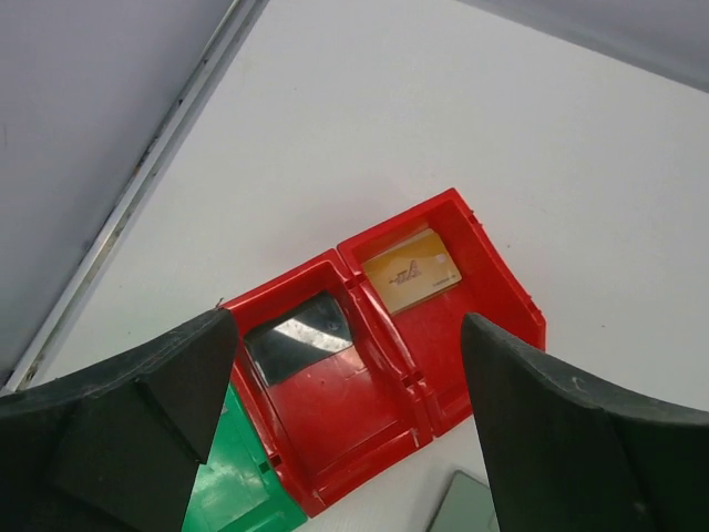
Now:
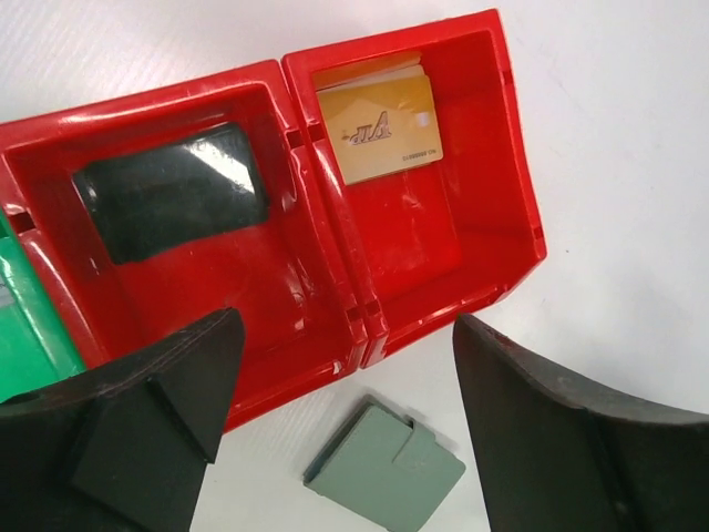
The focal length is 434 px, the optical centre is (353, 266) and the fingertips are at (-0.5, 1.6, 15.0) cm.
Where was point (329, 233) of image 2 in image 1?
[380, 333]
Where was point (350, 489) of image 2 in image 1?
out of view
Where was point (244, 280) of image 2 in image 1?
[345, 387]
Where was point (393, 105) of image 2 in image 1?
[418, 255]
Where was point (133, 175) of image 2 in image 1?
[272, 331]
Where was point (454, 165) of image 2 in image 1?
[471, 281]
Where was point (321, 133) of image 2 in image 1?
[364, 278]
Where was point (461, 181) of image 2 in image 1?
[478, 289]
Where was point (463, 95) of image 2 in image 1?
[458, 237]
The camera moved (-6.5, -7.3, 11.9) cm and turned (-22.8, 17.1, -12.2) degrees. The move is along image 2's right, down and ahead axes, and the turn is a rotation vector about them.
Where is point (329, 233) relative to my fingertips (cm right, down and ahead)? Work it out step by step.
Same point in image 1: (380, 333)
Lens distortion: small
Without the rotation = (380, 333) rotated by (22.8, -17.1, 12.2) degrees = (251, 147)
Shift in y = 147 − 233 = -86 px
Pixels from centre = 147 − 266 = -119 px
Depth = (focal length × move down − pixels from centre × move ahead) ÷ shift = (434 × (-7.3) − (-119) × 11.9) ÷ (-86) = (-3168.2 − (-1416.1)) ÷ (-86) = -1752.1 ÷ (-86) = 20.4 cm
Right of the camera = (x − centre x) × depth ÷ focal length = (329 − 353) × 20.4 ÷ 434 = -1.1 cm
Down from the camera = (y − centre y) × depth ÷ focal length = (233 − 266) × 20.4 ÷ 434 = -1.6 cm
Offset = (right, down, depth) − fingertips = (-1.1, -1.6, 20.4) − (-0.5, 1.6, 15.0) = (-0.6, -3.2, 5.4) cm
Would the fingertips close on that exact spot? no
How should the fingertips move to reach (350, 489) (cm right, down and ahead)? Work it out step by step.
Same point in image 1: out of view, so can't triangulate
Estimated depth ≈ 31.3 cm
Right of the camera ≈ -0.2 cm
Down from the camera ≈ 16.3 cm
Offset = (right, down, depth) − fingertips = (-0.2, 16.3, 31.3) − (-0.5, 1.6, 15.0) = (0.3, 14.7, 16.3) cm
Would the fingertips close on that exact spot? no
